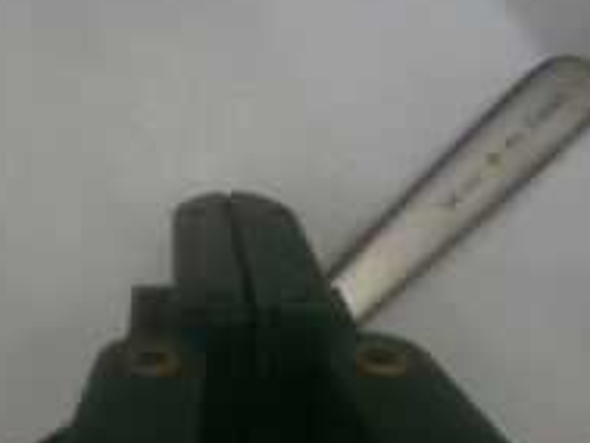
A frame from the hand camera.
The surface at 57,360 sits 112 millimetres from the camera.
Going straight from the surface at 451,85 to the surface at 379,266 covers 37 millimetres.
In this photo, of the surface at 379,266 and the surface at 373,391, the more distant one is the surface at 379,266.
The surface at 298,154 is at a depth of 124 millimetres.
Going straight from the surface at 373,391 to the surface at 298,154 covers 63 millimetres.
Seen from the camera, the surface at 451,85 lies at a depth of 128 millimetres.
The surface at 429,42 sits 131 millimetres from the camera.
